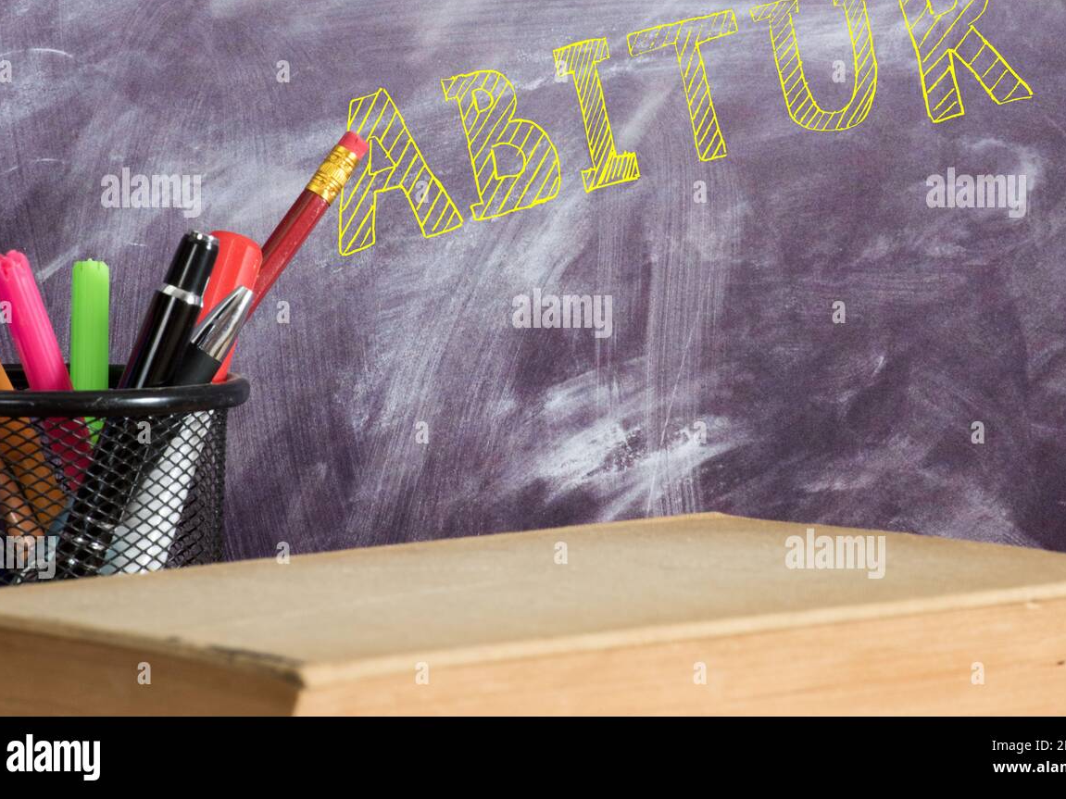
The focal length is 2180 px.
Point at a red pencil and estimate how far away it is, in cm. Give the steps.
Pixel: (307, 210)
Edges: (249, 312), (357, 136)
Size in pixels = √((357 − 249)² + (312 − 136)²) = 206 px
True size ≈ 6.7 cm
Depth = focal length × true size ÷ size in pixels = 2180 × 6.7 ÷ 206 = 70.9 cm
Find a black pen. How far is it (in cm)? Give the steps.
Pixel: (120, 432)
Edges: (72, 577), (205, 234)
Size in pixels = √((205 − 72)² + (577 − 234)²) = 368 px
True size ≈ 10.6 cm
Depth = focal length × true size ÷ size in pixels = 2180 × 10.6 ÷ 368 = 62.8 cm
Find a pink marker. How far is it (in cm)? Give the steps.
Pixel: (40, 355)
Edges: (6, 254), (81, 480)
Size in pixels = √((81 − 6)² + (480 − 254)²) = 238 px
True size ≈ 7.4 cm
Depth = focal length × true size ÷ size in pixels = 2180 × 7.4 ÷ 238 = 67.8 cm
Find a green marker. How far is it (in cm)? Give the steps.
Pixel: (91, 330)
Edges: (91, 261), (91, 442)
Size in pixels = 442 − 261 = 181 px
True size ≈ 5.6 cm
Depth = focal length × true size ÷ size in pixels = 2180 × 5.6 ÷ 181 = 67.4 cm
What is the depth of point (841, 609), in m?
0.51
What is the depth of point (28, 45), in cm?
95.2
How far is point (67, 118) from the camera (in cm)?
95.5
